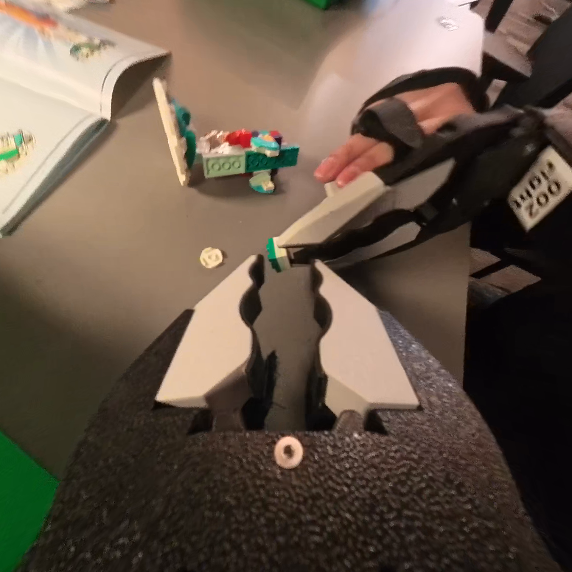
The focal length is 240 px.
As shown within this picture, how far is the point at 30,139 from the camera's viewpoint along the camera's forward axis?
0.596ft

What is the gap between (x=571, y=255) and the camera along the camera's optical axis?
130 millimetres

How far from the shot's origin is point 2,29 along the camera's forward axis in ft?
0.645

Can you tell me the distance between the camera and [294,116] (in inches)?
9.87

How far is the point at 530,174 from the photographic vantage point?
0.487ft

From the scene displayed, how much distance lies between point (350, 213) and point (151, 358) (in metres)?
0.113

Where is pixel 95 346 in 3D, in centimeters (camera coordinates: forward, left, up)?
(14.8, 11.7, -3.7)

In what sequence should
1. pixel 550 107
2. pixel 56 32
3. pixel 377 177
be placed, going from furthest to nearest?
pixel 550 107, pixel 56 32, pixel 377 177

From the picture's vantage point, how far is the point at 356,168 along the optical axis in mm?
142

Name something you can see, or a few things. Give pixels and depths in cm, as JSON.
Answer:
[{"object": "grey tabletop", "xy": [93, 247], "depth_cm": 16.9}, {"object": "bright green bin", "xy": [21, 495], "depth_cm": 10.1}, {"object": "open pale-blue picture booklet", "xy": [62, 93], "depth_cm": 20.5}, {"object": "small green-and-white stacked brick", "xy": [277, 255], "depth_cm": 14.4}]

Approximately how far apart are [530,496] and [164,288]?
0.938ft

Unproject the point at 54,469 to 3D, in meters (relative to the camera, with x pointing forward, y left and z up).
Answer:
(0.124, 0.120, -0.095)

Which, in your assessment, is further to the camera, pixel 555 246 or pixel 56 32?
pixel 56 32

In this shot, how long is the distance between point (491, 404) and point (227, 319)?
24.5 centimetres

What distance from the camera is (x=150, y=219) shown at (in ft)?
0.603

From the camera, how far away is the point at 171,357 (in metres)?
0.074

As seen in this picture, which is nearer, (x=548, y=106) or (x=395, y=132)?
(x=395, y=132)

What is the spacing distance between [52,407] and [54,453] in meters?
0.023
